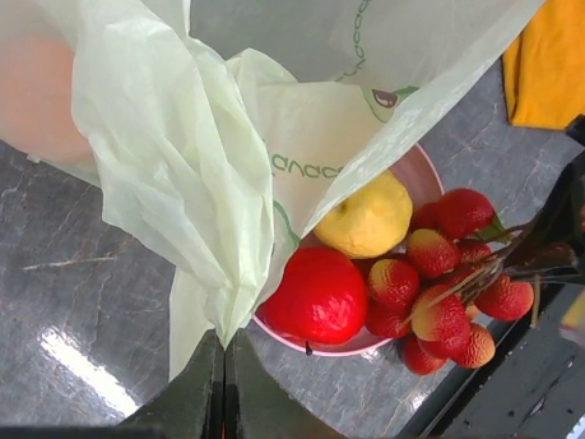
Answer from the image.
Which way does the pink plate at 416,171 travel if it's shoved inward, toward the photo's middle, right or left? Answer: left
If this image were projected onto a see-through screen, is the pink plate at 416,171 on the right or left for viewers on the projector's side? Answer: right
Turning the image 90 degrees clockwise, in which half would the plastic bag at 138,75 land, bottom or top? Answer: top
